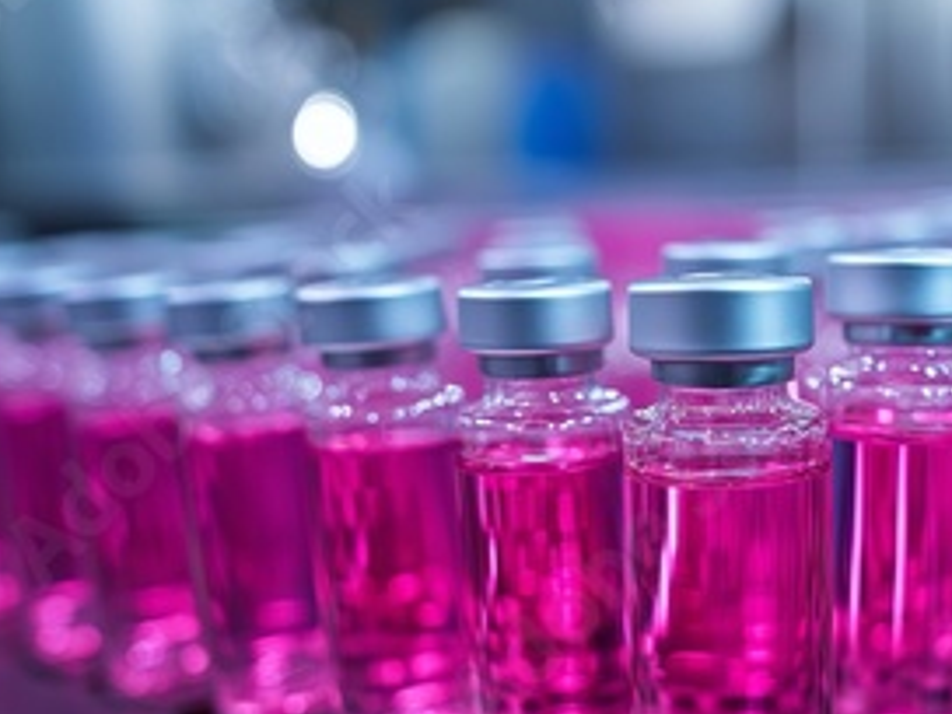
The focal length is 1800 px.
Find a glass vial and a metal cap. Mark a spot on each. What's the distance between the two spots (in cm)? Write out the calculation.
Glass vial: at (726, 579), depth: about 19.4 cm
Metal cap: at (719, 316), depth: about 18.0 cm
Difference across the image: about 2.7 cm
Depth difference = 19.4 - 18.0 = 1.4 cm
Straight-line distance = sqrt(difference across the image^2 + depth difference^2) = sqrt(2.7^2 + 1.4^2) = 3.0 cm
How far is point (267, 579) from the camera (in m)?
0.242
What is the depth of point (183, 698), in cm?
25.1
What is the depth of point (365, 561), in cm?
22.3
